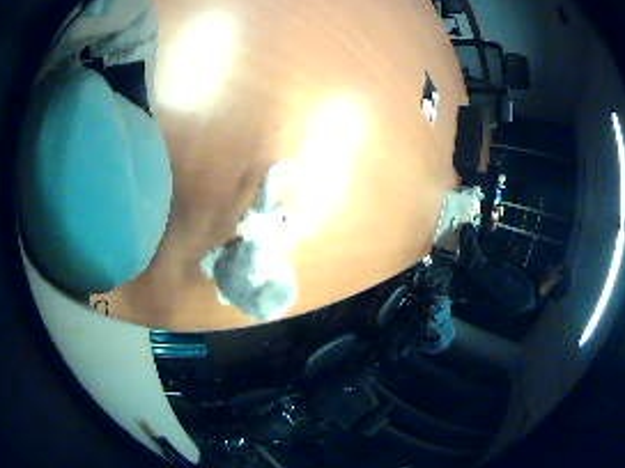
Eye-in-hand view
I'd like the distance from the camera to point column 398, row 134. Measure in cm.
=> Roughly 35.6 cm
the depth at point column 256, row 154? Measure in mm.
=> Roughly 204 mm
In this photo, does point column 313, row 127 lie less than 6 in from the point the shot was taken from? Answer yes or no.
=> No
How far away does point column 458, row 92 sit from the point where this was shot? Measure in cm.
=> Roughly 56.3 cm
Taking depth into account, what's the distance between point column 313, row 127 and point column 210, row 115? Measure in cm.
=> Roughly 15.1 cm
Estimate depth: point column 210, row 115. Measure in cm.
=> Roughly 15.1 cm
